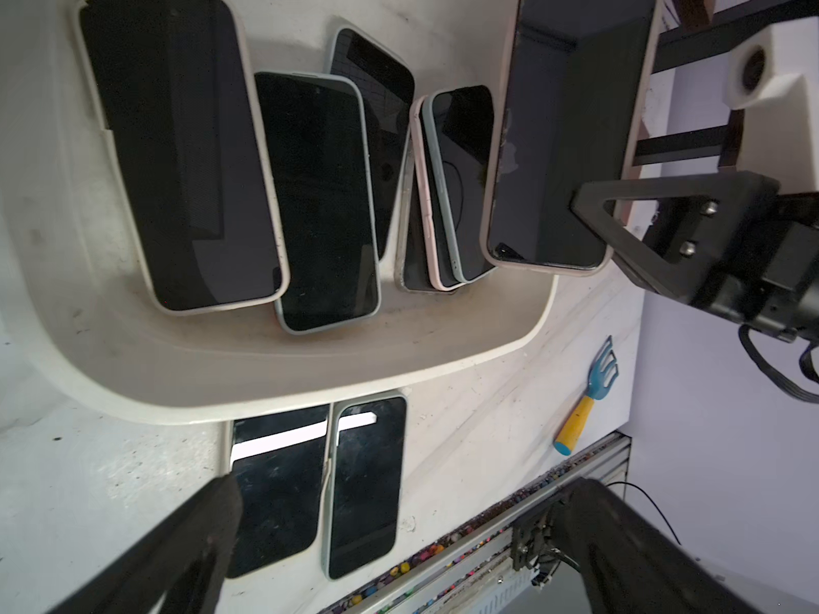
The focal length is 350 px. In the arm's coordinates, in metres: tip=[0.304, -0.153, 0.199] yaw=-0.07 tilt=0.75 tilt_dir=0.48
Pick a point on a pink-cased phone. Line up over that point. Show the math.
Pink-cased phone: pixel (418, 103)
Where the gripper would land: (276, 386)
Error right in the image: about 0.125 m
Error up in the image: about 0.175 m
Image right, in the arm's axes = (cos(yaw), sin(yaw)) = (cos(-0.07), sin(-0.07)) = (0.998, -0.070)
Image up, in the arm's axes = (-sin(yaw), cos(yaw)) = (0.070, 0.998)
Move = error right * image right + error up * image up = 0.125 * (0.998, -0.070) + 0.175 * (0.070, 0.998) = (0.137, 0.166) m
Goal = tip + move = (0.304, -0.153) + (0.137, 0.166) = (0.441, 0.013) m
Length of the move = sqrt(0.137^2 + 0.166^2) = 0.215 m
Lined up before moving (within 0.02 m)? 0.215 >= 0.02, so no
